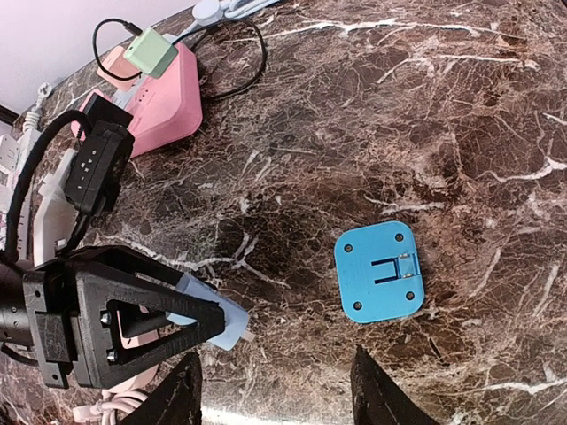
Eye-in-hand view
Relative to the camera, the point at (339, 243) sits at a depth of 206mm.
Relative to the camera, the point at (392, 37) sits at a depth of 245mm.
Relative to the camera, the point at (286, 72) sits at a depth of 276mm.
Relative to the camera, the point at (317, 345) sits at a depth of 208mm.
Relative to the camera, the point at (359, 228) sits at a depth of 203mm.
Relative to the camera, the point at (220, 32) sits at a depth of 330mm.
